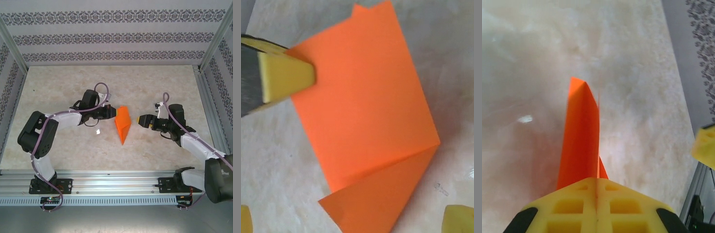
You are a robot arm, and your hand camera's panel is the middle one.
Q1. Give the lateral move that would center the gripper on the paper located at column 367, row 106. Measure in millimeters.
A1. Right 13 millimeters.

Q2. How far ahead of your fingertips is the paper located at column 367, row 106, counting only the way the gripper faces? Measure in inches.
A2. 3.7 inches.

